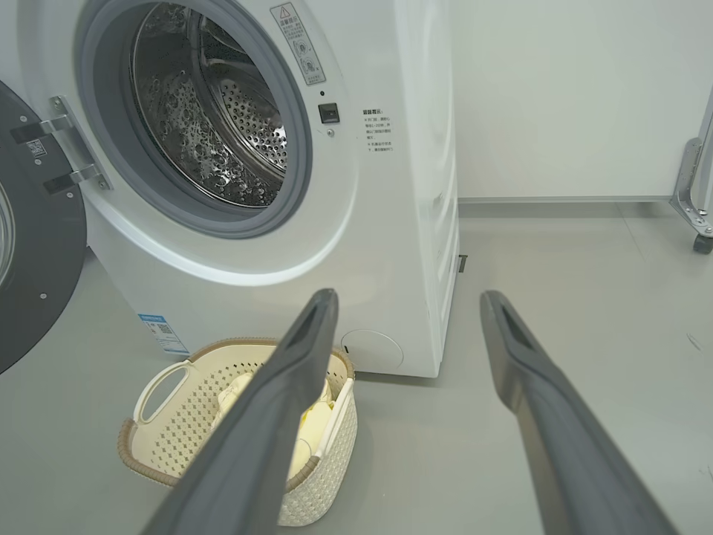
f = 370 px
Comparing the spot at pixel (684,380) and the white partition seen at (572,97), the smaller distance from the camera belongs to the spot at pixel (684,380).
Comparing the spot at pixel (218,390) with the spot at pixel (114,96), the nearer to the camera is the spot at pixel (114,96).
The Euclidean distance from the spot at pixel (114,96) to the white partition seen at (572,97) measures 94 cm.
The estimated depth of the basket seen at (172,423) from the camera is 56 cm.
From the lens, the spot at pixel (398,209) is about 46 cm away.
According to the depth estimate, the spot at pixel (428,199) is 50 cm from the camera.
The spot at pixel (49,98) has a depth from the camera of 55 cm.
